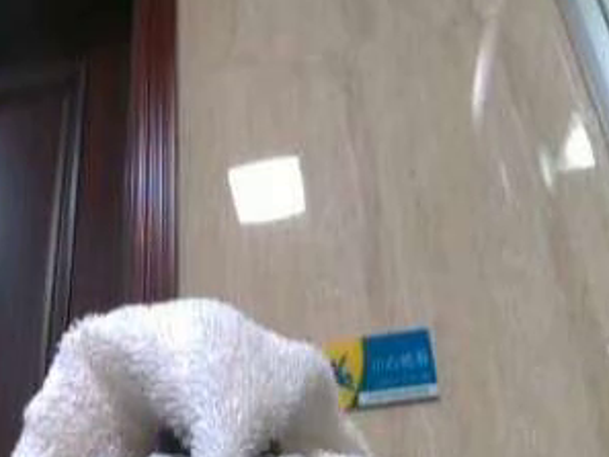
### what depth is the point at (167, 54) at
Its depth is about 93.3 centimetres.

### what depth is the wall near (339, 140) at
Its depth is about 85.9 centimetres.

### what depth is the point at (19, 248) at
Its depth is about 94.7 centimetres.

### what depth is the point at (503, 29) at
Its depth is about 91.3 centimetres.

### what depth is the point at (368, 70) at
Its depth is about 90.3 centimetres.

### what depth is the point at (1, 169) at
Its depth is about 101.5 centimetres.

